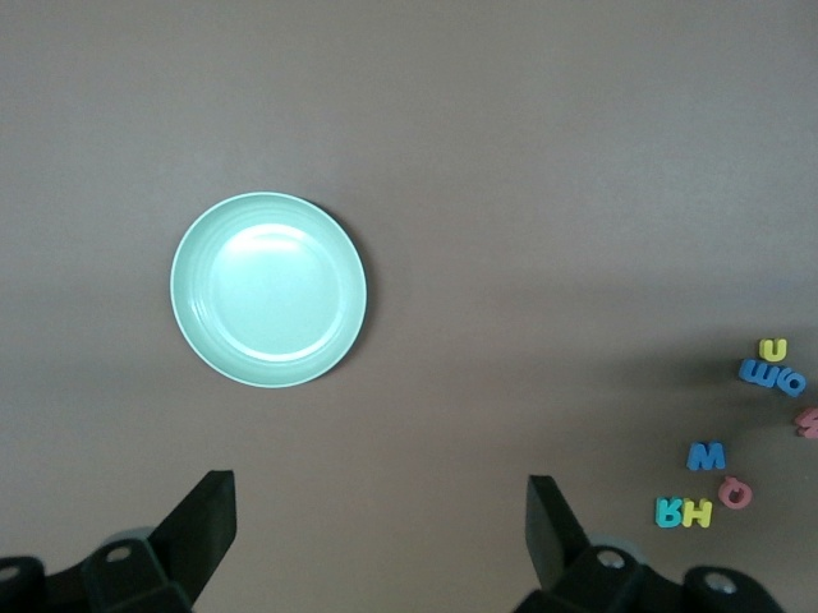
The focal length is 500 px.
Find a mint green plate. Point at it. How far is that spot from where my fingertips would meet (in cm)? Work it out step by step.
Where the fingertips would meet: pixel (381, 498), depth ≈ 16.4 cm
Mint green plate: pixel (269, 284), depth ≈ 51.7 cm
Ahead = object depth - fingertip depth = 51.7 - 16.4 = 35.3 cm
Right of the fingertips ≈ -14.0 cm
Down from the fingertips ≈ -9.1 cm
Straight-line distance = sqrt(ahead^2 + right^2 + down^2) = sqrt(35.3^2 + (-14.0)^2 + (-9.1)^2) = 39.0 cm
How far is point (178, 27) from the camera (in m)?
0.48
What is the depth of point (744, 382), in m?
0.54
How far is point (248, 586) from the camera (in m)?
0.58
